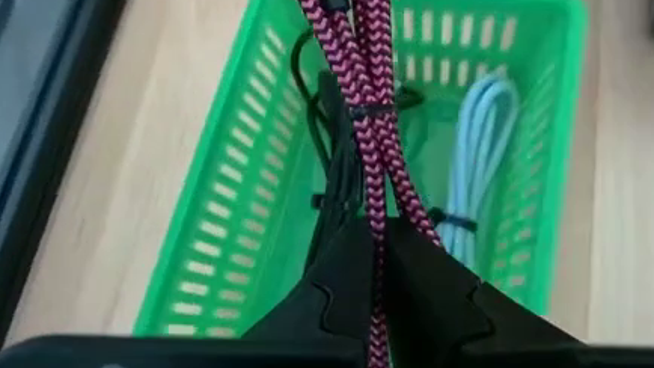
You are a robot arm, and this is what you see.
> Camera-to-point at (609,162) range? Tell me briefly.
The point at (609,162) is at a depth of 188 millimeters.
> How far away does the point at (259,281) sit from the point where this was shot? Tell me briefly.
The point at (259,281) sits 202 millimeters from the camera.
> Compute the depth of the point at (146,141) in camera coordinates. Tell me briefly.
The depth of the point at (146,141) is 238 millimeters.
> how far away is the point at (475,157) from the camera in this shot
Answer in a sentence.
Along the camera's viewing axis, the point at (475,157) is 182 millimeters out.
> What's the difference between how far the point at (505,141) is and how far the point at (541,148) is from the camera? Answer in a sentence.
Compared with the point at (541,148), the point at (505,141) is farther from the lens by 39 millimeters.
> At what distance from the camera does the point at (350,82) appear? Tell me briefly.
The depth of the point at (350,82) is 92 millimeters.
